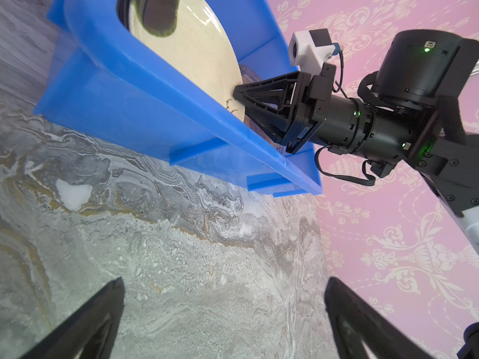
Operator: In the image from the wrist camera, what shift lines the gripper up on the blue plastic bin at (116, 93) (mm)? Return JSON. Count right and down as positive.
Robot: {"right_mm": -54, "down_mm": -73}
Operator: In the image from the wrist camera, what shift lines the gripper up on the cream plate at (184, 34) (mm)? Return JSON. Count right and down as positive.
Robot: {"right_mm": -40, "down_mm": -109}
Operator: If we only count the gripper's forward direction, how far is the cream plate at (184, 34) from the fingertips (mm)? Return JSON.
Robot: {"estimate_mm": 185}
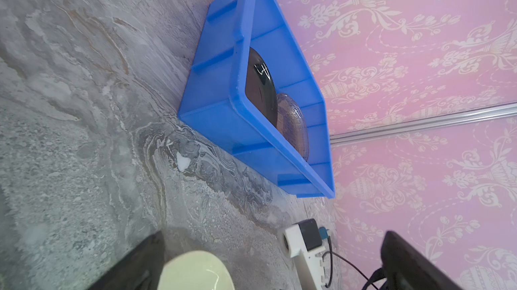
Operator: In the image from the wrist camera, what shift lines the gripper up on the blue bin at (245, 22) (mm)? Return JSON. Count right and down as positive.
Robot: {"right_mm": -31, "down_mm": -63}
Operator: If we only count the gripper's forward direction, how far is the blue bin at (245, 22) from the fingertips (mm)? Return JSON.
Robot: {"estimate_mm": 210}
